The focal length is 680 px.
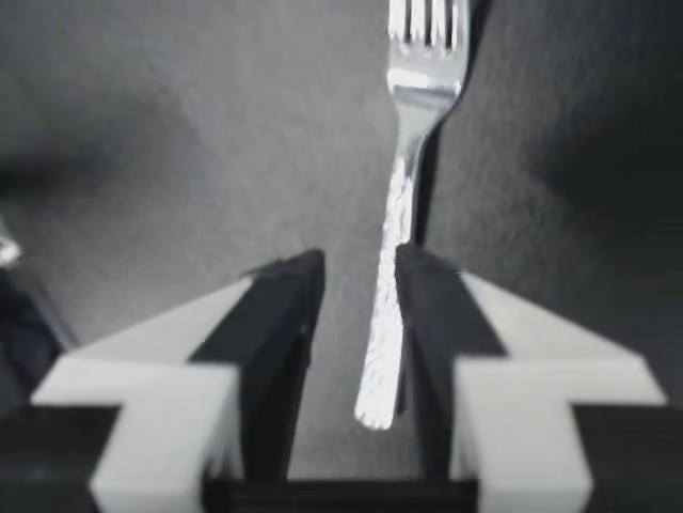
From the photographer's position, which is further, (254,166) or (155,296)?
(155,296)

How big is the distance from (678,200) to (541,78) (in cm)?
5.0

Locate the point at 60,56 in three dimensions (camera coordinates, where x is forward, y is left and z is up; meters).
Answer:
(0.271, 0.111, 0.084)

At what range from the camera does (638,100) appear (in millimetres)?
180

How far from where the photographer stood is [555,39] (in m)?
0.183

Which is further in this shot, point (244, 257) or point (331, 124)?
point (244, 257)

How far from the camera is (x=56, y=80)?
0.275 meters

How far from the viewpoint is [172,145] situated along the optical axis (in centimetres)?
25.2

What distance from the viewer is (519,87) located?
7.55 inches

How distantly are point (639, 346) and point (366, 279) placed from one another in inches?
3.49

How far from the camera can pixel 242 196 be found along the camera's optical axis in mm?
246

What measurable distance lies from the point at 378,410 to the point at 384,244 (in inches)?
2.44

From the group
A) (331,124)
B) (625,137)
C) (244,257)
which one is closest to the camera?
(625,137)

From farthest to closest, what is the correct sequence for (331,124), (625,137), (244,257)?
(244,257) → (331,124) → (625,137)

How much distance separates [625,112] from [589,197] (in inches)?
0.99

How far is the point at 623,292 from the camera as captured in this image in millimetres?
199

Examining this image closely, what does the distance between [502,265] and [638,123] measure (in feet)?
0.187

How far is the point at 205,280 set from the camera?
0.266 metres

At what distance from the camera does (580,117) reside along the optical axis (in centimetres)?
18.8

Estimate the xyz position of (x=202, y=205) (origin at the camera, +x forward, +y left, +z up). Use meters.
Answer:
(0.255, 0.051, 0.023)

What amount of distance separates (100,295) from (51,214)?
0.041 m

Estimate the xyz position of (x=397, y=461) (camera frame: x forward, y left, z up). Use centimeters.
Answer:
(25.7, -2.2, -7.4)

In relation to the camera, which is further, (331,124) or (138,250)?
(138,250)
